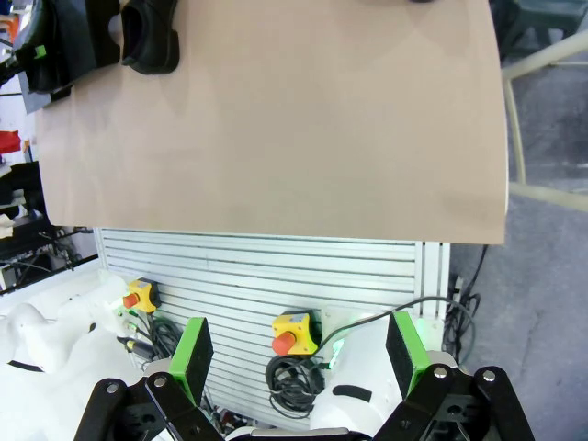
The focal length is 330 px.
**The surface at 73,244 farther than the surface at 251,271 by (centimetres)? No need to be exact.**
188

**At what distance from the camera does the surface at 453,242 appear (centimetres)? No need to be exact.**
39

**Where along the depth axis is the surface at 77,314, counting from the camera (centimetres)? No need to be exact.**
80

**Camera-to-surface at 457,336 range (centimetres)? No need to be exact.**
113

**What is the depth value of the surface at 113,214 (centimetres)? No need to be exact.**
69

